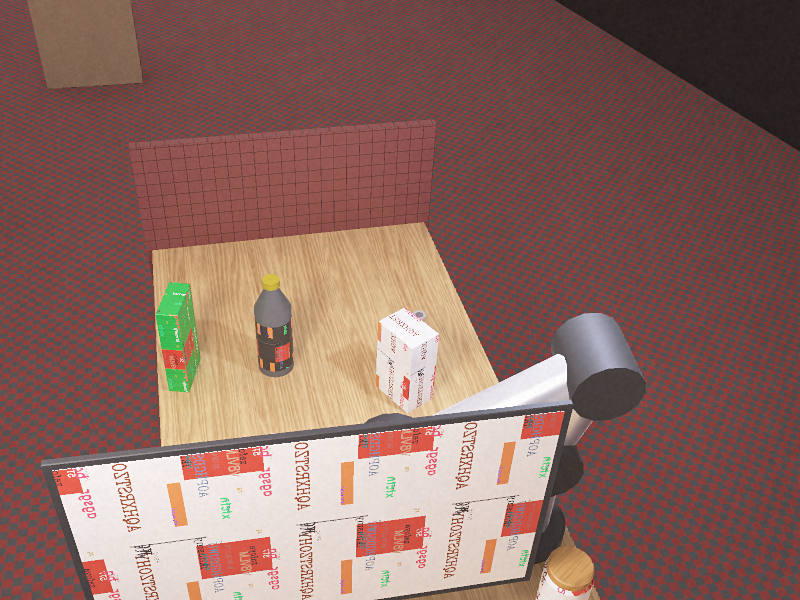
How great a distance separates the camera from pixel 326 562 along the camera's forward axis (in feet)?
3.404

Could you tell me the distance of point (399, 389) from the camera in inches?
59.33

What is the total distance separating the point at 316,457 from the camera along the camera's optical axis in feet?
2.991

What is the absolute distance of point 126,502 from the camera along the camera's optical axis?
89.9 cm

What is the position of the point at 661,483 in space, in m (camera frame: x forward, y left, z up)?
(2.434, -0.740, -0.519)

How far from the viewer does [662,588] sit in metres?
2.174

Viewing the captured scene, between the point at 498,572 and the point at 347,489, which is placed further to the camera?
the point at 498,572

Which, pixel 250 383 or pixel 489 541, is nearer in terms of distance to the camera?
pixel 489 541

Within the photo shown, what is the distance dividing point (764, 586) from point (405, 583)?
147.5 centimetres

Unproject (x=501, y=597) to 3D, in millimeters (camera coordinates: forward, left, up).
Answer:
(1249, -147, -432)

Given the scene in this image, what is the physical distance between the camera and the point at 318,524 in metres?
0.987

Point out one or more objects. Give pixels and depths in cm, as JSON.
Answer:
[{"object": "bottle", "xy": [273, 329], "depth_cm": 150.0}, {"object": "jar", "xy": [566, 575], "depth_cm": 115.4}]

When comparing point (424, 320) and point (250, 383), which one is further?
point (424, 320)

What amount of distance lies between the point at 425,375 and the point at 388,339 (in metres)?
0.094

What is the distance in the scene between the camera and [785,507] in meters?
2.388

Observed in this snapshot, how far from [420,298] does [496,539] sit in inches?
29.92

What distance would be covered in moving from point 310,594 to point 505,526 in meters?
0.258

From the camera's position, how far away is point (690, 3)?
14.233 feet
